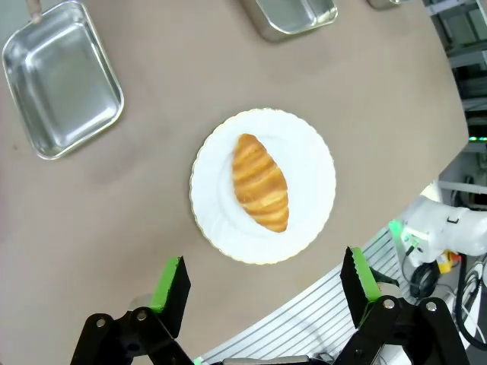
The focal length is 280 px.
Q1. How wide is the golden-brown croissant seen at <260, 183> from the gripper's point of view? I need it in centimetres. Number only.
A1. 7.1

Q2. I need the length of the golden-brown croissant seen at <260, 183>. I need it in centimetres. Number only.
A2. 12.0

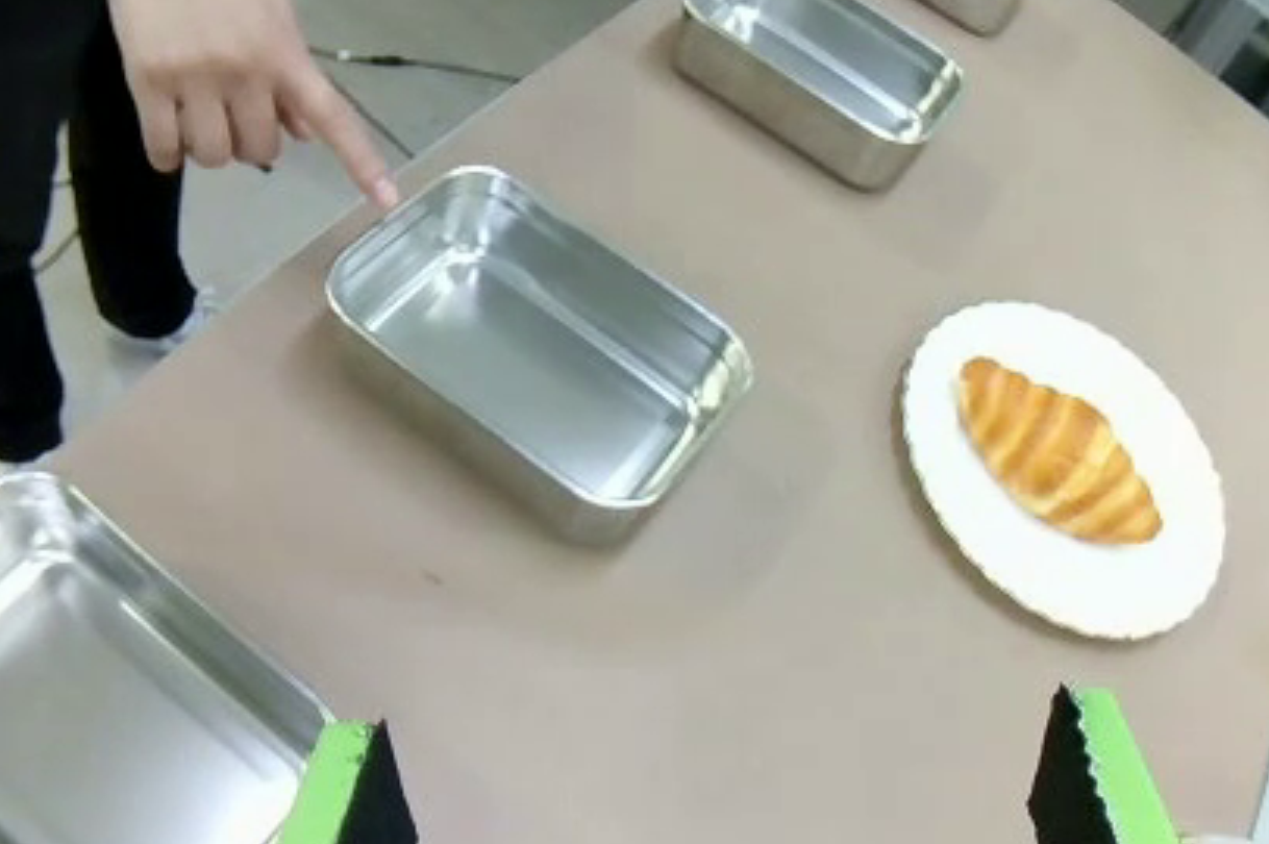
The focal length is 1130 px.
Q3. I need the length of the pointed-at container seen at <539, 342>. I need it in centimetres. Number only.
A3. 18.8

